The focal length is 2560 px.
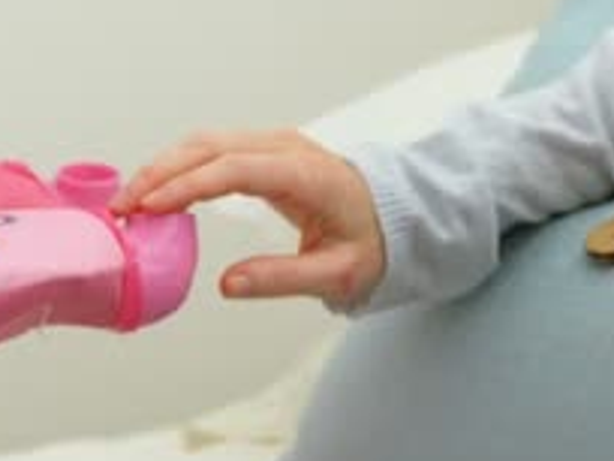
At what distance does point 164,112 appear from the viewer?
6.65ft

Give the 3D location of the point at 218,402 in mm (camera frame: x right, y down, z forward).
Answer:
(-72, 139, 2072)

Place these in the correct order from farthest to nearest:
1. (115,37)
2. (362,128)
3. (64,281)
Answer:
1. (115,37)
2. (362,128)
3. (64,281)

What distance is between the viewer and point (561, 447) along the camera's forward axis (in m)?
1.11

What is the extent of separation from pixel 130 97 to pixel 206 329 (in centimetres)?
19

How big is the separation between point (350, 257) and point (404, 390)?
76 mm

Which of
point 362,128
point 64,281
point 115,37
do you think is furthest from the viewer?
point 115,37

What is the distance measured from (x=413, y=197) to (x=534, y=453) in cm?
13

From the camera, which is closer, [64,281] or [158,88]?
[64,281]

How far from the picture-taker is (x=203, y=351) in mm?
2051

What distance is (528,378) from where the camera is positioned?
3.72 ft

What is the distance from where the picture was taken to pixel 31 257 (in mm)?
1094

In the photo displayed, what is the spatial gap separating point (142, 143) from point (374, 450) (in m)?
0.88

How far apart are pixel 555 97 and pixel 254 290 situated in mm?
182

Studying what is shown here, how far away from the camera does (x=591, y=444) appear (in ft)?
3.61

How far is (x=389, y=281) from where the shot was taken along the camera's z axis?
1.16 metres

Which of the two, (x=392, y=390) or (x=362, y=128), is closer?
(x=392, y=390)

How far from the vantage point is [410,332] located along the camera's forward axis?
1203 millimetres

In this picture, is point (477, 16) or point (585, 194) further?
point (477, 16)

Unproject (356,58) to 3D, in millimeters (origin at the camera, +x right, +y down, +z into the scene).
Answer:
(40, -140, 2083)

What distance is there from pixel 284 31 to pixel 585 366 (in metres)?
0.97

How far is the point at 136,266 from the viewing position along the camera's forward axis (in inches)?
43.9

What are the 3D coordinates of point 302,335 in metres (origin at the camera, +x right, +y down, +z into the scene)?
(0.00, 0.09, 2.09)
